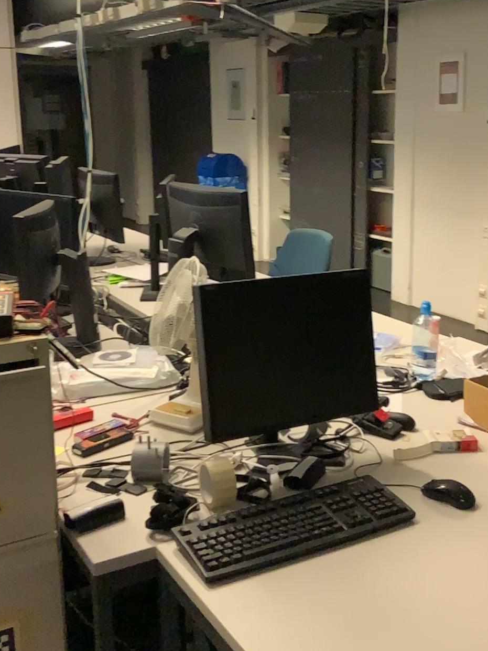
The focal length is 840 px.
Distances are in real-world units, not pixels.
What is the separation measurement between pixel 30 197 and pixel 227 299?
175cm

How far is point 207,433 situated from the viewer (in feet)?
6.29

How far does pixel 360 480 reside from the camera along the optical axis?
183 centimetres

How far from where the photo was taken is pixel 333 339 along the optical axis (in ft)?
6.41

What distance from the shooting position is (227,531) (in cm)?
158

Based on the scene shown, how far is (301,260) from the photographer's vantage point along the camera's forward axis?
3.68 m

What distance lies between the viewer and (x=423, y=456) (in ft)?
6.46

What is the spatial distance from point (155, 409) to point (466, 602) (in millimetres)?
1123

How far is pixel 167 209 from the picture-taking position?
10.5 feet

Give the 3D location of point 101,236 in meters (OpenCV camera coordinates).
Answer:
(-0.71, -0.44, 4.17)

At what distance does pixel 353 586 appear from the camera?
56.7 inches

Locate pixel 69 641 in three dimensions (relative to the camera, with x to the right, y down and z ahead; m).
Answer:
(-0.37, 0.68, 1.86)

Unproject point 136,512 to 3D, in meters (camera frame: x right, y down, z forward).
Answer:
(-0.22, 0.38, 1.74)

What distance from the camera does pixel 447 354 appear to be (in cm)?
271

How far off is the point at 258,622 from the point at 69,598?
54cm
